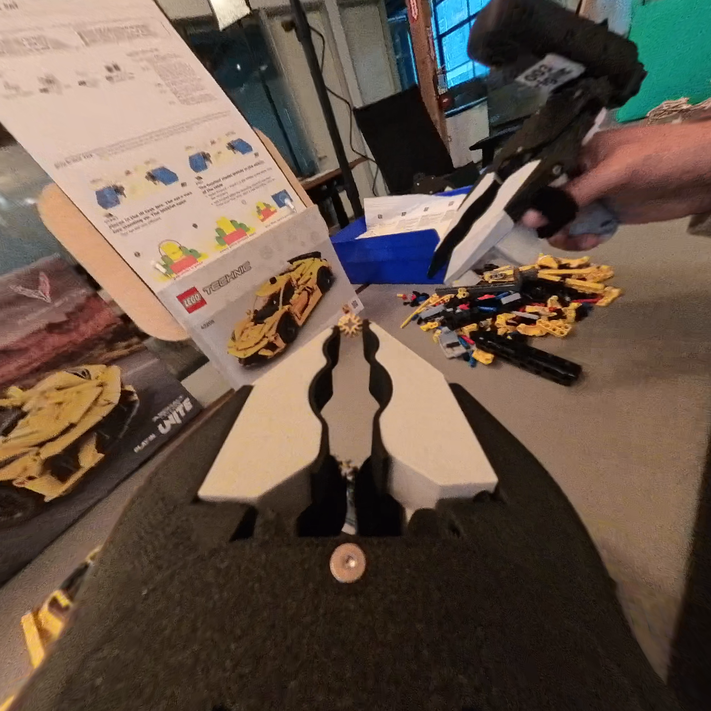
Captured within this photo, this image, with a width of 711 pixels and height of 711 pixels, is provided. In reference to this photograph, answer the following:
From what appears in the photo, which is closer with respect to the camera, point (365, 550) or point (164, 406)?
point (365, 550)

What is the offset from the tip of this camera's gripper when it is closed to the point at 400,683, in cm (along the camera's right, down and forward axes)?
(0.6, 5.7, -11.4)

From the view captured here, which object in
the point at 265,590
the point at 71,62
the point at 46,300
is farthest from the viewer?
the point at 71,62

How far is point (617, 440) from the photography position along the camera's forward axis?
229 millimetres

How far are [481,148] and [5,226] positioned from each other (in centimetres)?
404.5

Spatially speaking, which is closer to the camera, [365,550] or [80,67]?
[365,550]

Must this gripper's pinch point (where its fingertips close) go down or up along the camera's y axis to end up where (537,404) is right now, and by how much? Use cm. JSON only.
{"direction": "down", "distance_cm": 6.0}

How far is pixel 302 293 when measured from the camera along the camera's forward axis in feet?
1.576

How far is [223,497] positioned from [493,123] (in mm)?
6607

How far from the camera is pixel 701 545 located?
164 mm

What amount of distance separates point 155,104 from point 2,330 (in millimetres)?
361

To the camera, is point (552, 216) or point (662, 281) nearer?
point (552, 216)

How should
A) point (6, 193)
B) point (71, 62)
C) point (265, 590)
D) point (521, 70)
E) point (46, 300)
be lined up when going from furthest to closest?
1. point (6, 193)
2. point (71, 62)
3. point (46, 300)
4. point (521, 70)
5. point (265, 590)

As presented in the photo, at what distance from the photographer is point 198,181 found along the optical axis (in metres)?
0.440

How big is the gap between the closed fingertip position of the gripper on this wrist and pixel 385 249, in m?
0.436

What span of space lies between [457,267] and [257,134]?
458 mm

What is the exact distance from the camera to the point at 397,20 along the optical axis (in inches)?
184.01

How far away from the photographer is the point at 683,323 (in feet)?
0.950

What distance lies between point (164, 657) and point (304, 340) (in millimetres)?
457

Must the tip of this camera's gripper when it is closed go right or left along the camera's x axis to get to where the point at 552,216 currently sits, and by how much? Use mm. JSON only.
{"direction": "right", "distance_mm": 151}

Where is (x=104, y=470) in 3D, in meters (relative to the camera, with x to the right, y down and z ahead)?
(-0.328, 0.150, 0.391)

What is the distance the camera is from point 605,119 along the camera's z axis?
106.0 cm

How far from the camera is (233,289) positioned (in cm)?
40.3

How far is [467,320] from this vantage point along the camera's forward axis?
377 mm

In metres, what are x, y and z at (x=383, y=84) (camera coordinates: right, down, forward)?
(0.436, -4.282, 4.716)

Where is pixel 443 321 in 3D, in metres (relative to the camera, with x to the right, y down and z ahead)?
(0.124, -0.048, 0.420)

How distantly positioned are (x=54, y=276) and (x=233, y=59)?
15.344ft
